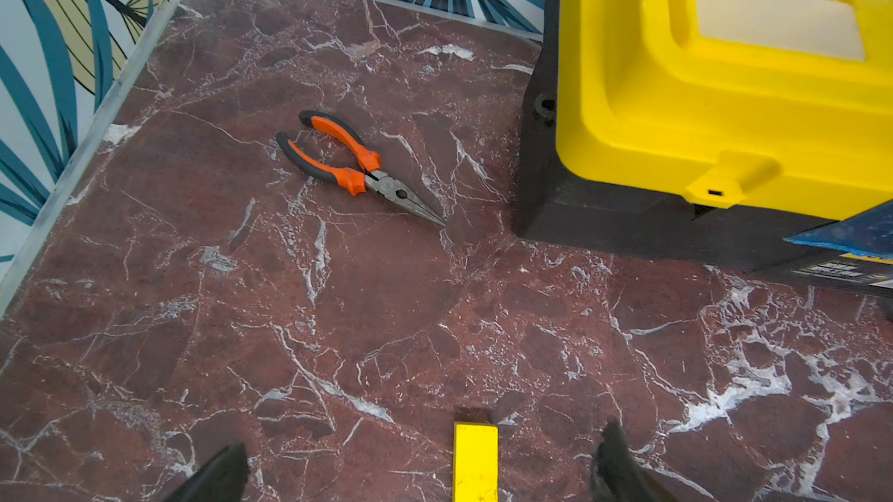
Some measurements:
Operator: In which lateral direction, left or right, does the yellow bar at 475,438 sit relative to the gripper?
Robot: right
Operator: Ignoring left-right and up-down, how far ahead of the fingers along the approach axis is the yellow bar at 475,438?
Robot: 10.7 centimetres
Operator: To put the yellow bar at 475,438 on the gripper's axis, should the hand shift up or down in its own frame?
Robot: down
